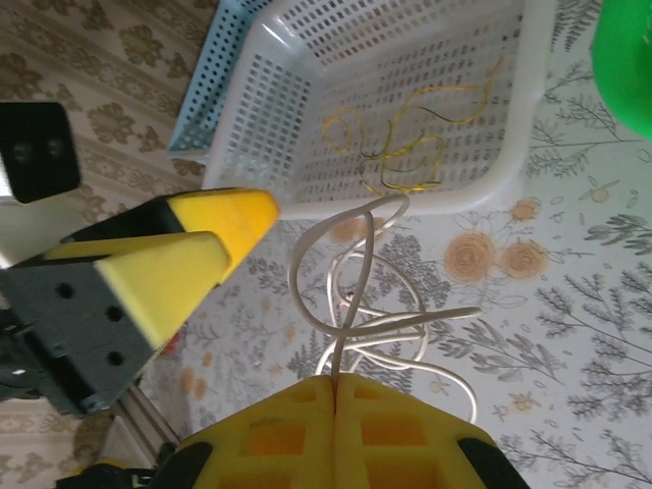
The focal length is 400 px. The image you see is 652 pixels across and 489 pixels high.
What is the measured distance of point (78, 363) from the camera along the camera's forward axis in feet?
0.449

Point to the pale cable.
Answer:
(352, 295)

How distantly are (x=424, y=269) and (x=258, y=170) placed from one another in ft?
0.785

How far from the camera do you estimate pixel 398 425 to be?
2.81 inches

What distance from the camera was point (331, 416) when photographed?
7.1 centimetres

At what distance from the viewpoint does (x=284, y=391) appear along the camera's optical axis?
0.082 metres

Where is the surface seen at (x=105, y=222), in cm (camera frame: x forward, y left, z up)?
(19.7, 11.1, 1.1)

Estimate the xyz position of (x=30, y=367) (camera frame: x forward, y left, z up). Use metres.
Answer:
(0.150, 0.114, -0.047)

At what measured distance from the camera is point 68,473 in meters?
0.662

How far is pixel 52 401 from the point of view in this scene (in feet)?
0.515

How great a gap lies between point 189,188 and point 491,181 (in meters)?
0.644

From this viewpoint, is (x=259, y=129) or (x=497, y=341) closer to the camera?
(x=497, y=341)

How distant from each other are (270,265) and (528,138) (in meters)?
0.351

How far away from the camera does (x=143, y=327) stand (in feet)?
0.424

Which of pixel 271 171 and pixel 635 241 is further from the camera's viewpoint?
pixel 271 171

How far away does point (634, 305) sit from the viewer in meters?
0.234

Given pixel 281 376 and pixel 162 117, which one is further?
pixel 162 117

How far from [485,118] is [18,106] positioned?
31.4cm
